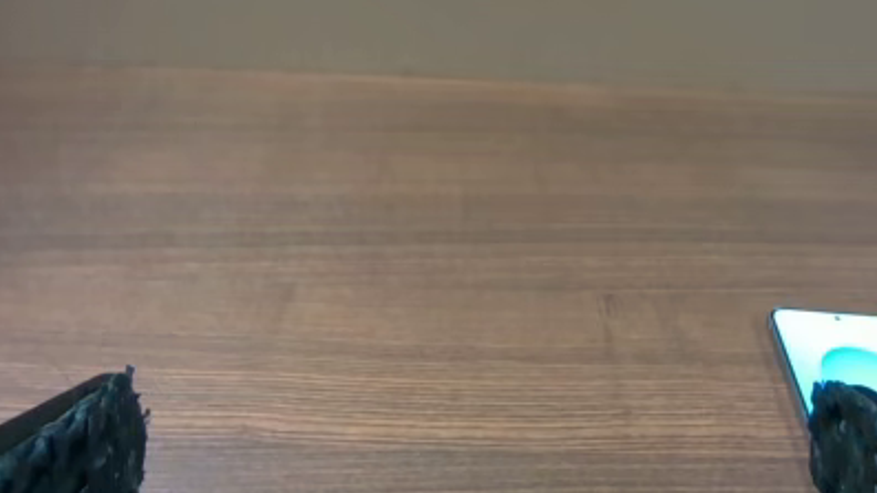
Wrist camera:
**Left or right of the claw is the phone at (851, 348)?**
right

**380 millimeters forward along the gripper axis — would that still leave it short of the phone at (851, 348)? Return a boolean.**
false

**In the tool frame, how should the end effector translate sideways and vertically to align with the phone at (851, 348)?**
177 millimeters right, 163 millimeters down

